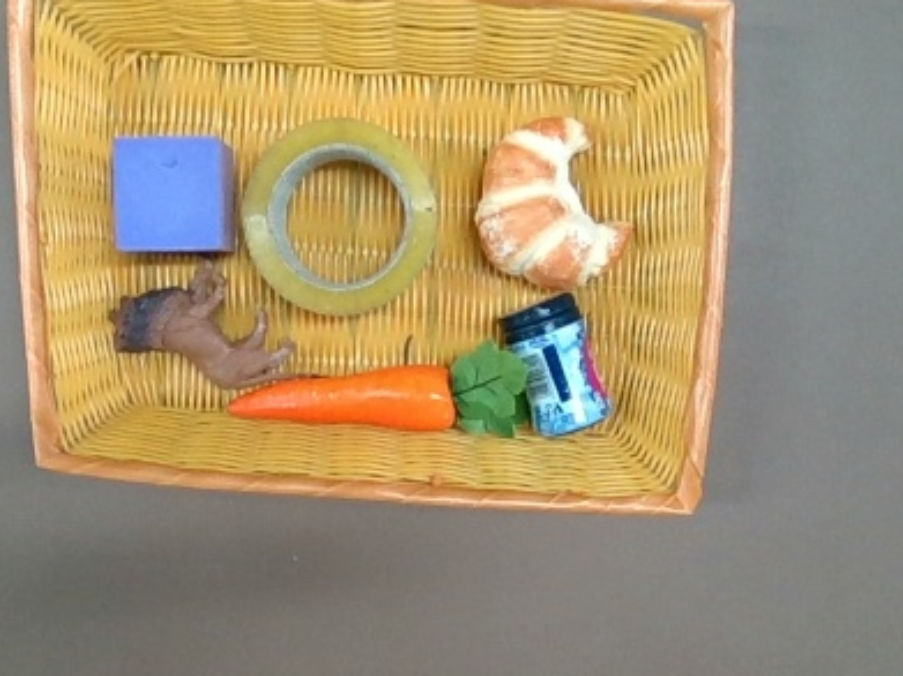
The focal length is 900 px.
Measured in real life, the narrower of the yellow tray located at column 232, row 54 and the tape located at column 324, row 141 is the tape.
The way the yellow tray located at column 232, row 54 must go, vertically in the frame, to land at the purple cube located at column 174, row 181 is down.
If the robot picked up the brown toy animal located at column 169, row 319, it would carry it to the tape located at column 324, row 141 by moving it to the right in the frame.
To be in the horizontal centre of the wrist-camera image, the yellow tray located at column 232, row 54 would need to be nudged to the right.
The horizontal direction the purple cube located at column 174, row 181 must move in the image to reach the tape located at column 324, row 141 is right.
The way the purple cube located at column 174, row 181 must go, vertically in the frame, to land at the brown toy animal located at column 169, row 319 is down.
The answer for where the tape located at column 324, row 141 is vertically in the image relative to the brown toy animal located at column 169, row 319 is up.
